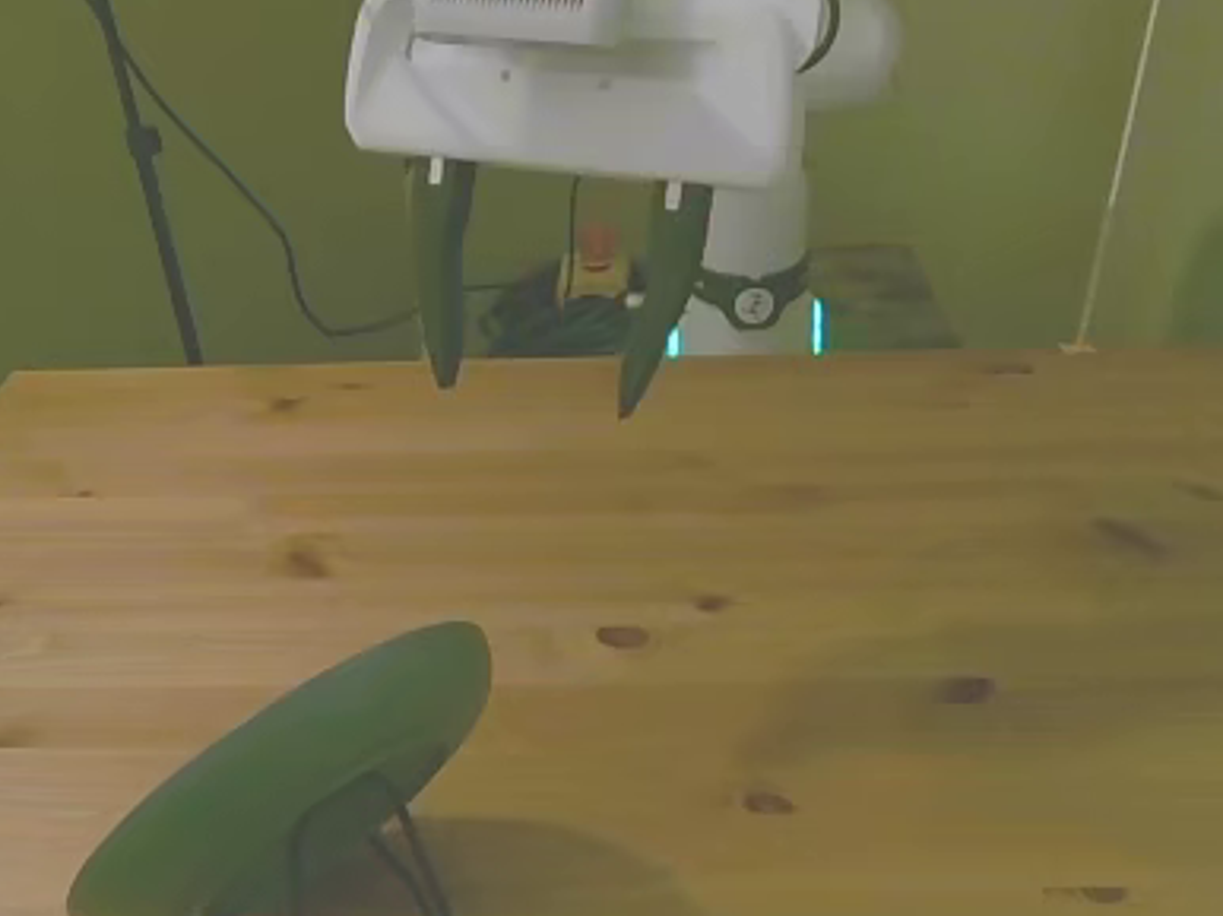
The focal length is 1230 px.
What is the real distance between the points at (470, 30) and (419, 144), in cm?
5.3
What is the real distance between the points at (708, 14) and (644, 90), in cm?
3.7
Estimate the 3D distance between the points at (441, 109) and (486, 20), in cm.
4.1
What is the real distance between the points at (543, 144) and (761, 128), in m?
0.092
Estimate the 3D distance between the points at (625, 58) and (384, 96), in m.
0.110
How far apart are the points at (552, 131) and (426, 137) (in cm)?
5.9
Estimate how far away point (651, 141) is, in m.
0.493
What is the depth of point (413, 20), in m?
0.530
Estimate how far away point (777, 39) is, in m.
0.472
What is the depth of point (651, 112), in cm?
49.2
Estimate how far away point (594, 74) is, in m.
0.500
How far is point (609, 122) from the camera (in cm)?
49.9
